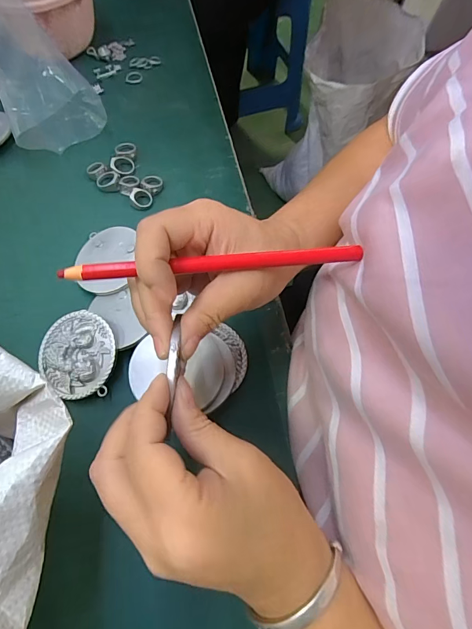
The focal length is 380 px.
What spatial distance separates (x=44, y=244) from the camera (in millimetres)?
379

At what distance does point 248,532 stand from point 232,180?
1.167 ft

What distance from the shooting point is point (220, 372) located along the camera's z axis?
303mm

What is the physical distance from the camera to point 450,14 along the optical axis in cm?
111.9

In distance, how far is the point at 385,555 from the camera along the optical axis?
0.180 meters

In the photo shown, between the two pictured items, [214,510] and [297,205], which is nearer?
[214,510]

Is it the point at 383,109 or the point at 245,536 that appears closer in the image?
the point at 245,536

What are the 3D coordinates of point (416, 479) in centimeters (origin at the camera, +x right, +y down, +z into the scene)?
(7.5, 7.0, 17.9)

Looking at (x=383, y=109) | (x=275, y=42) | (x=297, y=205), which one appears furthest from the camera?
(x=275, y=42)

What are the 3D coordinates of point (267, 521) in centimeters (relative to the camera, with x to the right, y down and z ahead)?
(1.1, 8.6, 16.5)

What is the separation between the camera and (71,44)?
1.547 ft

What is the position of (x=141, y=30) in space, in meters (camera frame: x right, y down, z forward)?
(-0.141, -0.416, 0.518)

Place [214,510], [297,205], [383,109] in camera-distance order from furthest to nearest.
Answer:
[383,109] > [297,205] > [214,510]

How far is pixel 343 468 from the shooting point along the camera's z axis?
0.220 meters

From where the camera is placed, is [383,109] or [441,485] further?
[383,109]

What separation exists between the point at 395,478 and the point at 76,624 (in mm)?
239

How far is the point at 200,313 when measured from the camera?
0.690 ft

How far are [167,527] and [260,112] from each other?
56.67 inches

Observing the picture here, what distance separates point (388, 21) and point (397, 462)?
1.159 m

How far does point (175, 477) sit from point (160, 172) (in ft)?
1.174

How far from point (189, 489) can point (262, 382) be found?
0.176m

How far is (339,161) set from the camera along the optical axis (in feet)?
1.042

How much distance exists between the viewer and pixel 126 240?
360 mm
